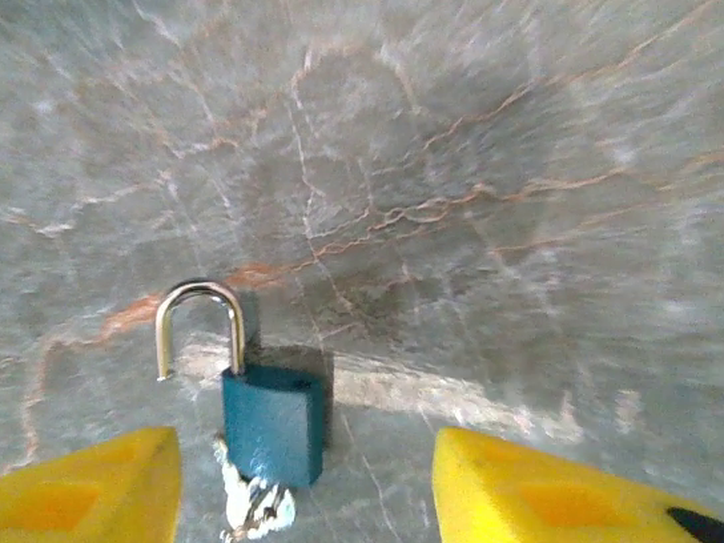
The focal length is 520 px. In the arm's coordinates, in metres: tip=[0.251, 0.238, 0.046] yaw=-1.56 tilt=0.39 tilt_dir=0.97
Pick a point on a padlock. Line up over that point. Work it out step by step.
Padlock: pixel (272, 403)
Spot straight below the gripper: (351, 376)
Error right in the image ≈ -0.016 m
Error up in the image ≈ -0.004 m
Image right, in the arm's axes = (cos(yaw), sin(yaw)) = (cos(-1.56), sin(-1.56)) = (0.011, -1.000)
Image up, in the arm's axes = (-sin(yaw), cos(yaw)) = (1.000, 0.011)
Move = error right · image right + error up · image up = -0.016 · (0.011, -1.000) + (-0.004) · (1.000, 0.011) = (-0.004, 0.016) m
Goal = tip + move = (0.251, 0.238) + (-0.004, 0.016) = (0.247, 0.254) m
Distance to move = √((-0.004)² + 0.016²) = 0.016 m
Lined up to begin with (within 0.02 m)? 0.016 < 0.02, so yes
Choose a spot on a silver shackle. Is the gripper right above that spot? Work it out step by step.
Silver shackle: pixel (189, 288)
Spot straight below the gripper: (351, 376)
Error right in the image ≈ -0.041 m
Error up in the image ≈ 0.018 m
Image right, in the arm's axes = (cos(yaw), sin(yaw)) = (cos(-1.56), sin(-1.56)) = (0.011, -1.000)
Image up, in the arm's axes = (-sin(yaw), cos(yaw)) = (1.000, 0.011)
Move = error right · image right + error up · image up = -0.041 · (0.011, -1.000) + 0.018 · (1.000, 0.011) = (0.018, 0.041) m
Goal = tip + move = (0.251, 0.238) + (0.018, 0.041) = (0.269, 0.279) m
Distance to move = √(0.018² + 0.041²) = 0.045 m
Lined up (within 0.02 m)? 0.045 ≥ 0.02, so no
